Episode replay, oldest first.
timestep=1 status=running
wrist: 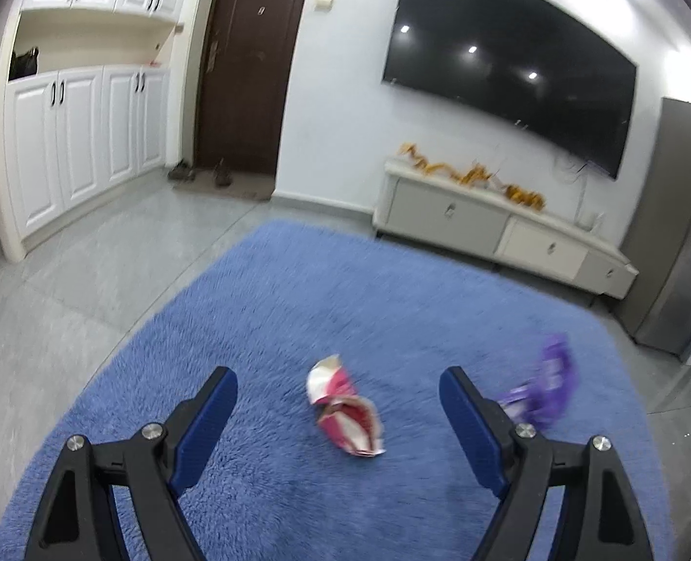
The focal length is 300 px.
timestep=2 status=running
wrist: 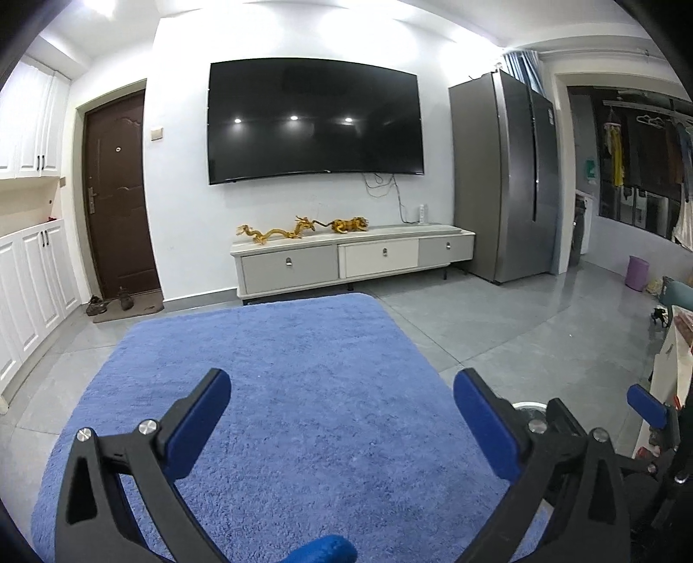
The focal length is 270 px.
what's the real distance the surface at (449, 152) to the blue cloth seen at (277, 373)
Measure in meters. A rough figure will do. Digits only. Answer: 2.4
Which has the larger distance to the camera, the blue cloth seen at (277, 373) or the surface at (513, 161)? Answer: surface at (513, 161)
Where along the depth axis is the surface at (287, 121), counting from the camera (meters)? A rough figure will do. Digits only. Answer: 1.4
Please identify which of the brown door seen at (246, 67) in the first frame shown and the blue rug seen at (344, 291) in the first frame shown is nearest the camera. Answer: blue rug
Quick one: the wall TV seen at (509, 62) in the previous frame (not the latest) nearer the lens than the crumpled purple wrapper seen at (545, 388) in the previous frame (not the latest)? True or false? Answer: False
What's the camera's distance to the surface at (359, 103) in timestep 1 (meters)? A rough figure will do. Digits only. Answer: 1.4
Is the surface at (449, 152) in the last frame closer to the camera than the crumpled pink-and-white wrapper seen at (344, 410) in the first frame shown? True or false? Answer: False
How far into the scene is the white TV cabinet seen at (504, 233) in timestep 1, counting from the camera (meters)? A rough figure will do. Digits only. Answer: 1.3
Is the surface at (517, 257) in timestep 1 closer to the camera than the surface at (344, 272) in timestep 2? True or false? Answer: True
